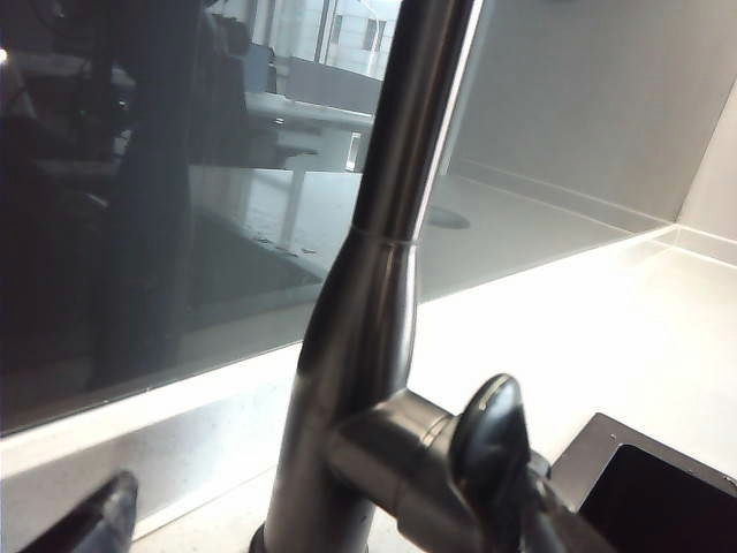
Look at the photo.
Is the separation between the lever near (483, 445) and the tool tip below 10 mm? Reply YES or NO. NO
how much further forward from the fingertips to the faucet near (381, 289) Something like 8 cm.
